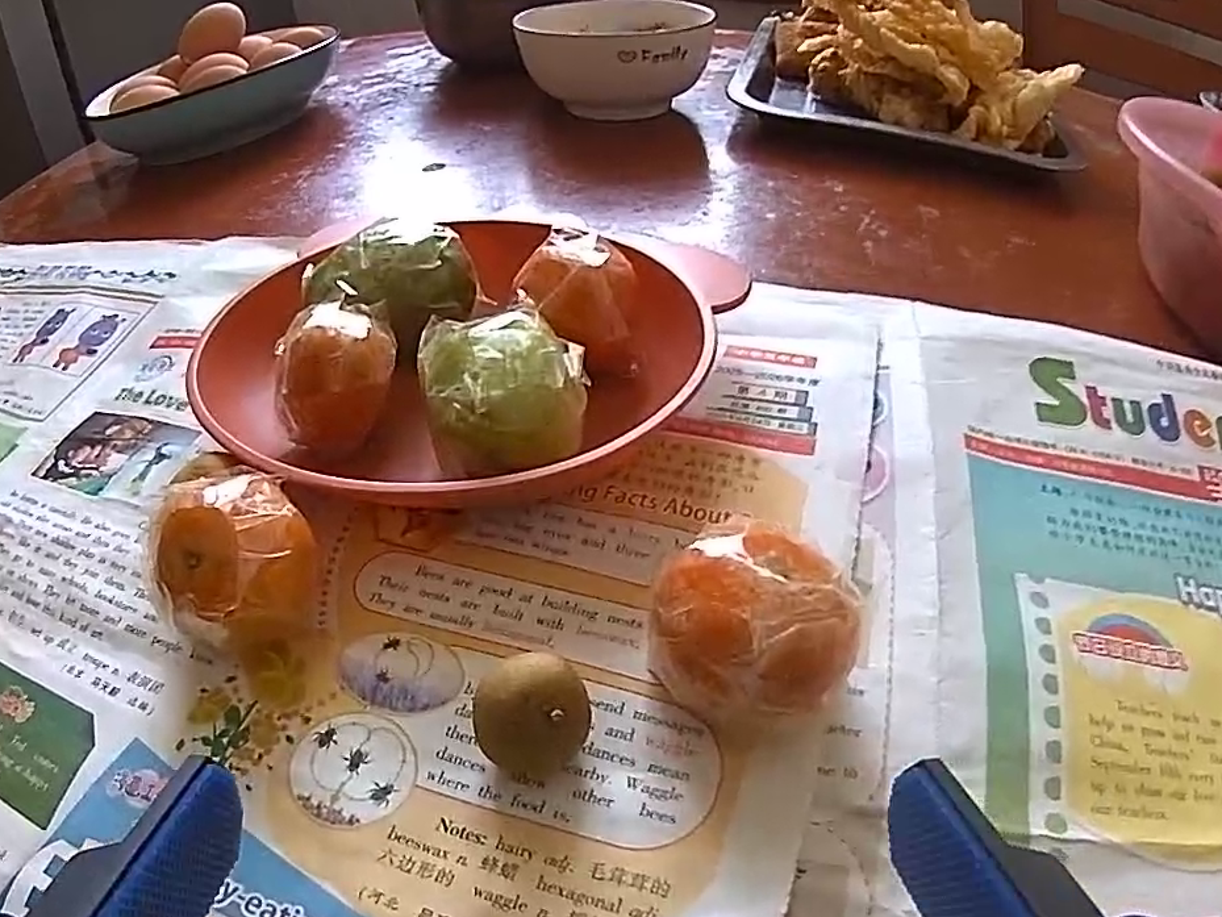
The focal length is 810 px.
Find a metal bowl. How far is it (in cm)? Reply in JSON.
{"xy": [466, 3], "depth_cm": 43.7}
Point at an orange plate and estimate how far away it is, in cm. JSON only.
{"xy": [685, 287], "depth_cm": 22.8}
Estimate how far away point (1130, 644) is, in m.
0.165
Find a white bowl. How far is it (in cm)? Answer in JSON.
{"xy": [605, 55], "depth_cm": 35.7}
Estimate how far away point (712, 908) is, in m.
0.136
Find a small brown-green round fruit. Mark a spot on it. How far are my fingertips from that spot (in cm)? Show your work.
Where the fingertips would meet: pixel (569, 769), depth: about 12.9 cm
Small brown-green round fruit: pixel (532, 715), depth: about 14.7 cm
Ahead = object depth - fingertip depth = 14.7 - 12.9 = 1.8 cm
Right of the fingertips: about -0.7 cm
Down from the fingertips: about -0.6 cm
Total distance = sqrt(ahead^2 + right^2 + down^2) = sqrt(1.8^2 + (-0.7)^2 + (-0.6)^2) = 2.0 cm
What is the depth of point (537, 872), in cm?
14.5
